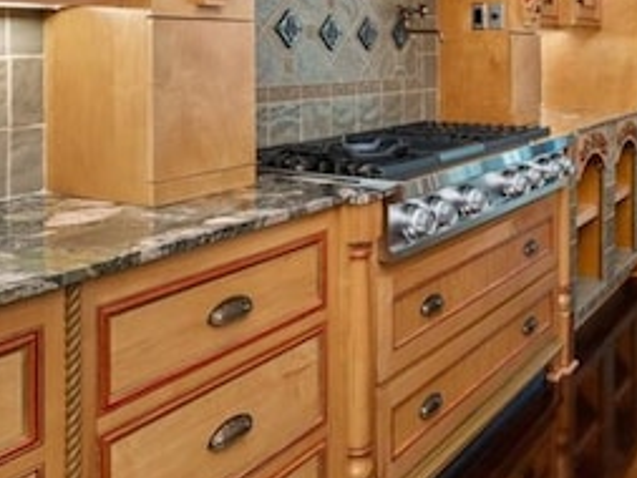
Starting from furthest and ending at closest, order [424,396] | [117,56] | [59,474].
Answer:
[424,396]
[117,56]
[59,474]

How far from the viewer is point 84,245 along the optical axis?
1509 millimetres

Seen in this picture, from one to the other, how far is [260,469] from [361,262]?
48 cm

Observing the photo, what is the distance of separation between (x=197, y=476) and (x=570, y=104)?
3.42 meters

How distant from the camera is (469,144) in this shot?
253 cm

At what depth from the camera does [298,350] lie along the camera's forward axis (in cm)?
181

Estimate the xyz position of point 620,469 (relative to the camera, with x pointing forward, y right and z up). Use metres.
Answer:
(2.44, 0.90, -0.68)

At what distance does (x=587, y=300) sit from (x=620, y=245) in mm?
670

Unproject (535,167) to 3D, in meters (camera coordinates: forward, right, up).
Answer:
(2.64, 0.72, 0.23)

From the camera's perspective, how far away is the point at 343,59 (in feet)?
9.28

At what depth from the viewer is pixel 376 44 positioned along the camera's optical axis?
2.98 m

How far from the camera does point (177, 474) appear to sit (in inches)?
62.5

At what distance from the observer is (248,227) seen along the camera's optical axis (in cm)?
164

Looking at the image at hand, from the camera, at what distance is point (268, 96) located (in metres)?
2.54

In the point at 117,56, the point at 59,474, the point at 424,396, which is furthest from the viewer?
the point at 424,396

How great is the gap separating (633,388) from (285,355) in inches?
68.4

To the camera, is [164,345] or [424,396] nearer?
[164,345]

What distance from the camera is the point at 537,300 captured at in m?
2.85

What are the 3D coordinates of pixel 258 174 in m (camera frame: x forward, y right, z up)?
(2.15, -0.14, 0.17)

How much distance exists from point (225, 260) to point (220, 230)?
66mm

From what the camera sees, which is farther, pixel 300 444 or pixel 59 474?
pixel 300 444

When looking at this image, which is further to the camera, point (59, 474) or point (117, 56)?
point (117, 56)

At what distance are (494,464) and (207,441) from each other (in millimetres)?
1189
